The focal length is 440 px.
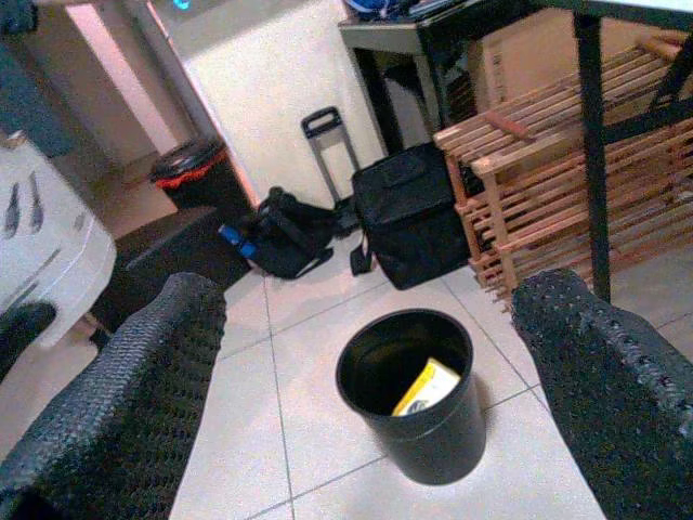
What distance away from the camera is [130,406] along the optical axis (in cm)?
6.0

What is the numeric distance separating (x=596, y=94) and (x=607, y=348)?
0.700 metres

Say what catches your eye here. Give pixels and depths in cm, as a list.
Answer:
- yellow-and-white box (423, 387): 83.7 cm

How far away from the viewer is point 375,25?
109.9 centimetres

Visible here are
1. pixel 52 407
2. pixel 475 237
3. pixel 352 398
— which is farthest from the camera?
pixel 475 237

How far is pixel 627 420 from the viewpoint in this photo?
0.212ft

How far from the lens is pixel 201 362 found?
86 mm

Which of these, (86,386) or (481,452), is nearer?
(86,386)

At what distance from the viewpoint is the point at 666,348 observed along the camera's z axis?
65 mm

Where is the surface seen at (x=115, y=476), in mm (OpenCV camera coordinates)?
(-30, 29, 58)

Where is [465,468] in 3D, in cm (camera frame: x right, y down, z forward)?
(21.5, 38.5, 79.2)

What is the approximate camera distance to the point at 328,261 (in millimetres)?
1534

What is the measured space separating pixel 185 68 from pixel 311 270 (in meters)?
0.786

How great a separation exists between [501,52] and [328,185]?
2.732 ft

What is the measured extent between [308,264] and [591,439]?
1.474 m

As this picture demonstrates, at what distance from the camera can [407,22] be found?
0.930m

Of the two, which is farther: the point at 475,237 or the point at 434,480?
the point at 475,237

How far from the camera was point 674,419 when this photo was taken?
0.057 metres
